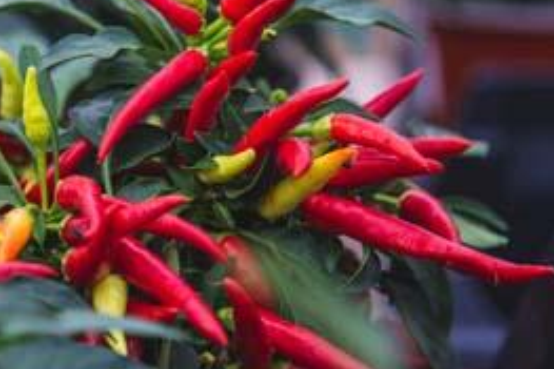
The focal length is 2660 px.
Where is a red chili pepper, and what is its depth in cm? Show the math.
Position in the image: (411, 241)
Edge pixels: (302, 205), (552, 275)
Size in the image = √((552 - 302)² + (275 - 205)²) = 260 px
Real size ≈ 6.8 cm
Depth = focal length · real size / size in the image = 2660 · 6.8 / 260 = 69.6 cm
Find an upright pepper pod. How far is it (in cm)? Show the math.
Position in the image: (152, 95)
Edge pixels: (97, 150), (201, 51)
Size in the image = √((201 - 97)² + (150 - 51)²) = 144 px
Real size ≈ 3.7 cm
Depth = focal length · real size / size in the image = 2660 · 3.7 / 144 = 68.3 cm
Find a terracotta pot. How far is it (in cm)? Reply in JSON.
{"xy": [527, 41], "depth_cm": 158.1}
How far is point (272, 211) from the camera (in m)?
0.696
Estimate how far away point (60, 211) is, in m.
0.688
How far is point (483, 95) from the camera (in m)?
1.376
